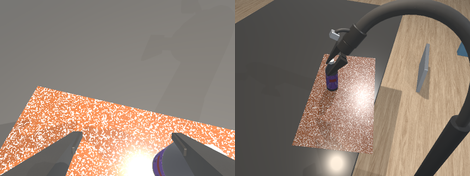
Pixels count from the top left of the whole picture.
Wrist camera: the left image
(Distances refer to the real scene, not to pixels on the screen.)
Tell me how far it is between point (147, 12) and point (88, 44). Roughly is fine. 23 centimetres
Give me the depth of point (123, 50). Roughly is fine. 44 centimetres
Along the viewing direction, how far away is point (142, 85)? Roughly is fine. 37 centimetres
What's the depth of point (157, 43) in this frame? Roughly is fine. 44 centimetres
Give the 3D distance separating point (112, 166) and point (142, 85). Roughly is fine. 19 centimetres
